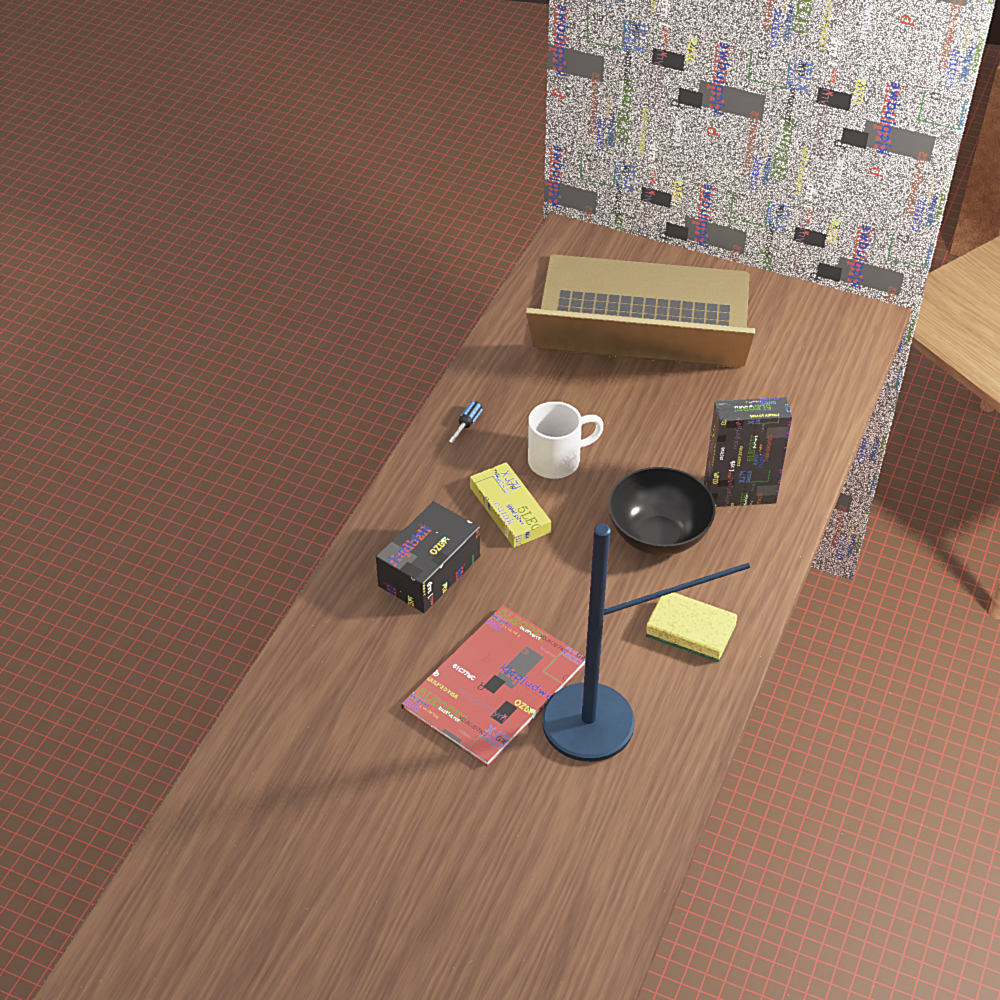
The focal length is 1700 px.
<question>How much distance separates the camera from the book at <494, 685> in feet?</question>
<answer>7.0</answer>
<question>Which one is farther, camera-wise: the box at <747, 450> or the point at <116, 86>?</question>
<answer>point at <116, 86></answer>
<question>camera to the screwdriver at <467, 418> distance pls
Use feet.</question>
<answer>8.0</answer>
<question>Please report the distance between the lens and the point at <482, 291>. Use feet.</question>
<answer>12.0</answer>
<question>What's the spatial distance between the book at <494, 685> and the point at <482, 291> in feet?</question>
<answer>5.5</answer>
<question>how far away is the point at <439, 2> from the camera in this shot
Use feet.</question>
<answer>14.5</answer>
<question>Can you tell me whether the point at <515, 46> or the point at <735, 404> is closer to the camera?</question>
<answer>point at <735, 404></answer>
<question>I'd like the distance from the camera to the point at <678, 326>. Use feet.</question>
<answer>7.7</answer>
